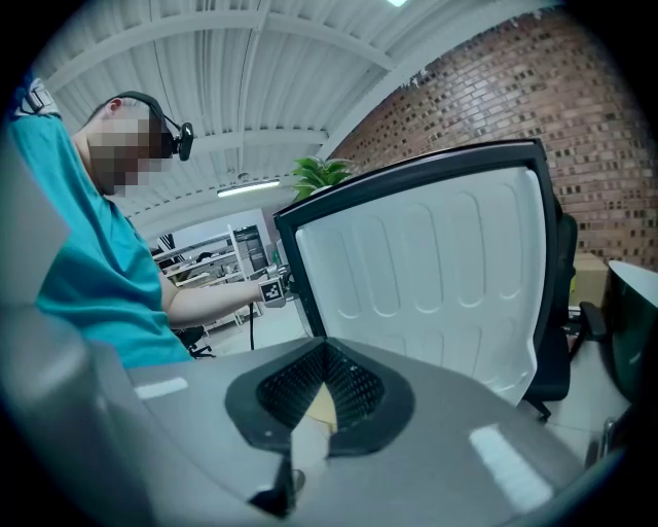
Looking through the camera, pixel x=202, y=182 is about 2.06 meters away.
In the comparison between pixel x=229, y=137 and pixel x=188, y=208, the closer to the camera is pixel x=229, y=137.
Between pixel x=262, y=134 and pixel x=214, y=172, the one that comes first in depth is pixel x=262, y=134.
